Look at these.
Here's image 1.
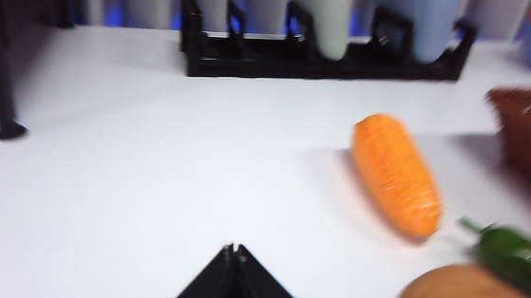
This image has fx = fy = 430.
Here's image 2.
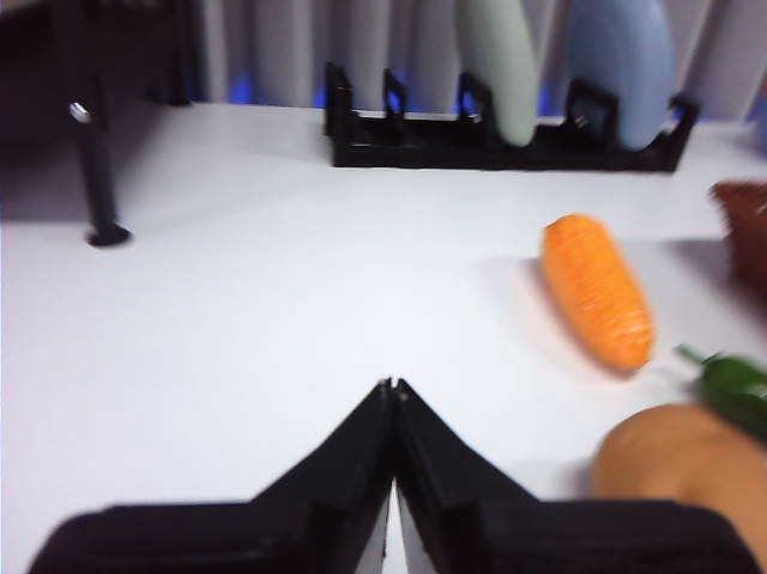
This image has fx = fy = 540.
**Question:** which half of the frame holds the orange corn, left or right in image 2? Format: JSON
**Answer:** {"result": "right"}

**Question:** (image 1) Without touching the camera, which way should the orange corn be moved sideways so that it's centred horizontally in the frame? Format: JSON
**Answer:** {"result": "left"}

